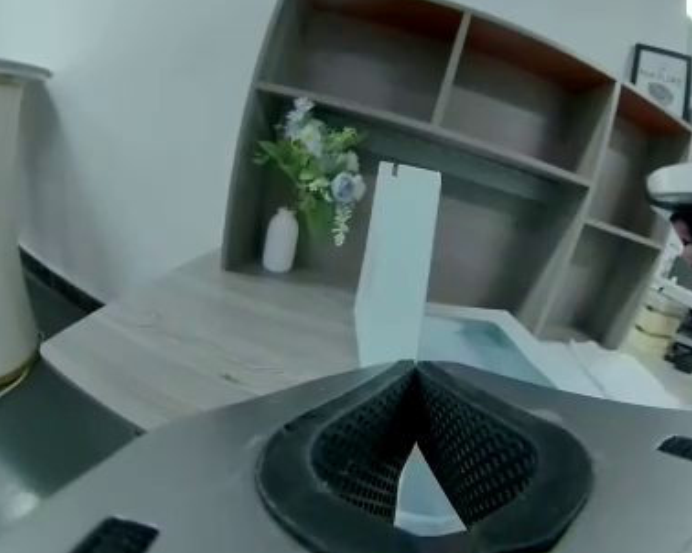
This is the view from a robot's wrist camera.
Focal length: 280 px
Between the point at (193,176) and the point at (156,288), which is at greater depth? the point at (193,176)
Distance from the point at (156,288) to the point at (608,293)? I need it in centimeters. roughly 94.9 cm
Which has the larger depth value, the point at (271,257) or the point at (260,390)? the point at (271,257)
